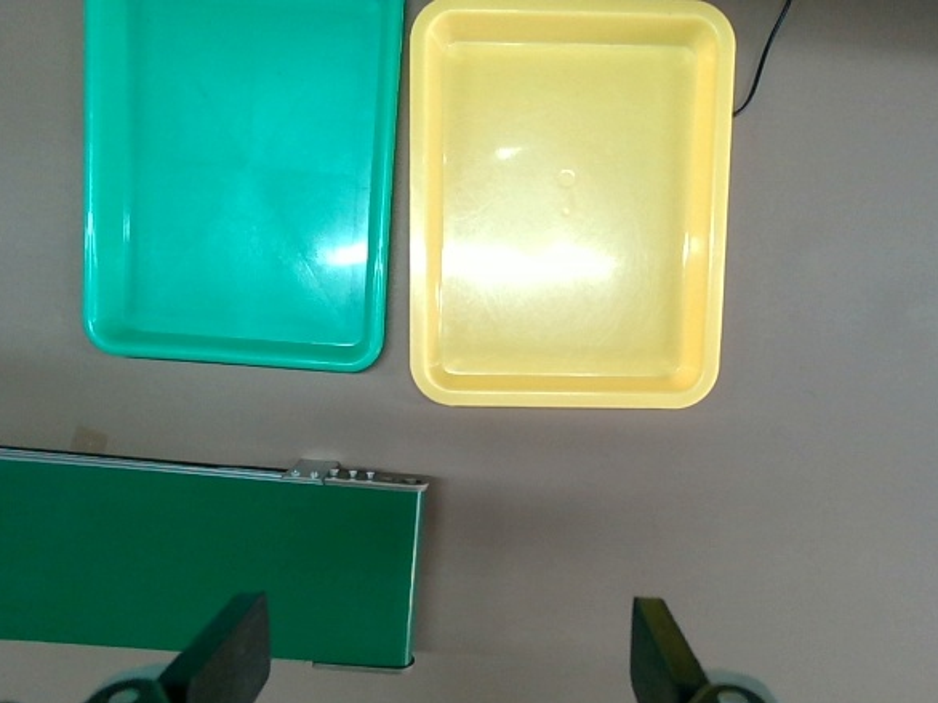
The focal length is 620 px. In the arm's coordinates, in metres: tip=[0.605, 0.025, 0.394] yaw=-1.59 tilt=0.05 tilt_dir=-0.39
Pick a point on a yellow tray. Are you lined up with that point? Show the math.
Yellow tray: pixel (565, 200)
Spot straight below the gripper: (473, 422)
Offset right in the image ≈ 0.083 m
Offset up in the image ≈ 0.195 m
Image right, in the arm's axes = (cos(yaw), sin(yaw)) = (cos(-1.59), sin(-1.59)) = (-0.019, -1.000)
Image up, in the arm's axes = (-sin(yaw), cos(yaw)) = (1.000, -0.019)
Move = offset right * image right + offset up * image up = 0.083 * (-0.019, -1.000) + 0.195 * (1.000, -0.019) = (0.193, -0.087) m
Target = tip + move = (0.605, 0.025) + (0.193, -0.087) = (0.798, -0.062) m
Distance to move = sqrt(0.193^2 + (-0.087)^2) = 0.212 m
Lined up (within 0.02 m)? 0.212 >= 0.02, so no
